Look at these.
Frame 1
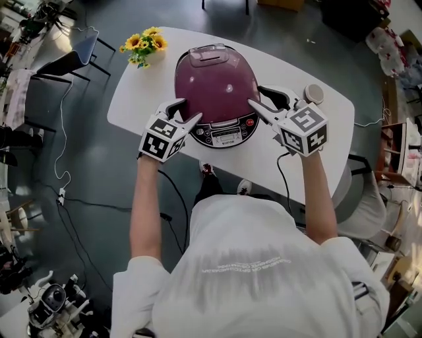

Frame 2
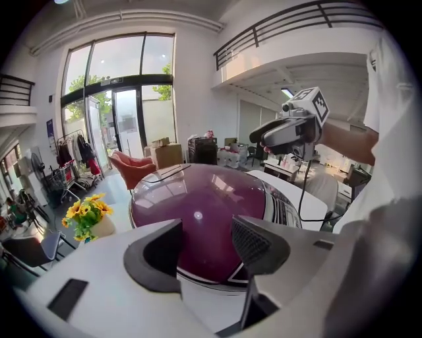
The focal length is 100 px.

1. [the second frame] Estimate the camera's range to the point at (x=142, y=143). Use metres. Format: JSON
{"value_m": 2.58}
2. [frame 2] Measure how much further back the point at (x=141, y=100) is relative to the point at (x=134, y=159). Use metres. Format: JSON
{"value_m": 0.40}
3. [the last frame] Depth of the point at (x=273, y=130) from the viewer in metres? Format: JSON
{"value_m": 0.16}
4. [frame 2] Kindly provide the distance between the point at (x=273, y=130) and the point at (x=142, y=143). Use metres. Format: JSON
{"value_m": 3.27}
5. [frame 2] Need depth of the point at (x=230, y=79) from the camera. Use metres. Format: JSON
{"value_m": 2.03}
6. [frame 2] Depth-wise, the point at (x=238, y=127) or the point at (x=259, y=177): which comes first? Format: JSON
{"value": "point at (x=259, y=177)"}
